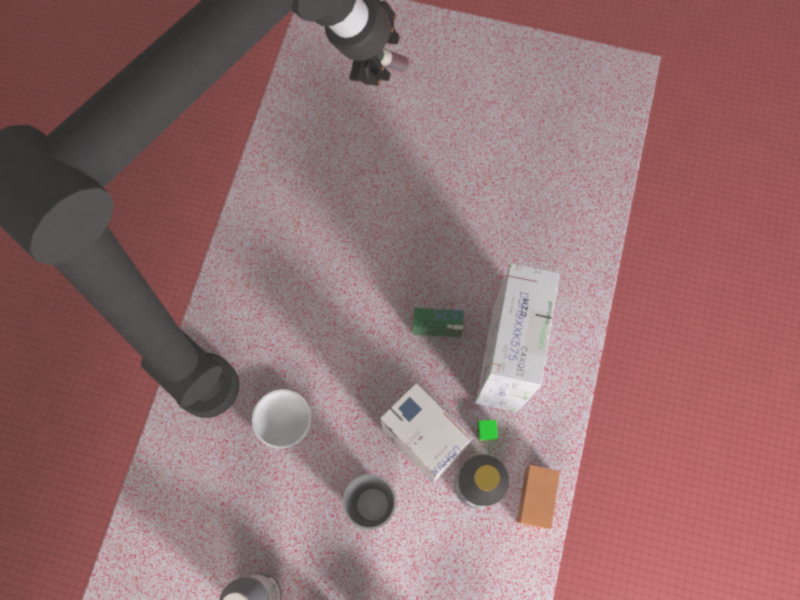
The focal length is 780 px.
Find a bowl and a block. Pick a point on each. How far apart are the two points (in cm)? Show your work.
Bowl: pixel (281, 419), depth ≈ 112.0 cm
Block: pixel (487, 430), depth ≈ 109.2 cm
Difference in the image plane ≈ 29.3 cm
Depth difference = 112.0 - 109.2 = 2.8 cm
Distance = √(difference in the image plane² + depth difference²) = √(29.3² + 2.8²) = 29.4 cm
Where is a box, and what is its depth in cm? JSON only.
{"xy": [518, 338], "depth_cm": 93.8}
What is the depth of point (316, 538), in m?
1.077
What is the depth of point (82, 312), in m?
2.072
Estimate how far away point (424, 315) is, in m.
1.118
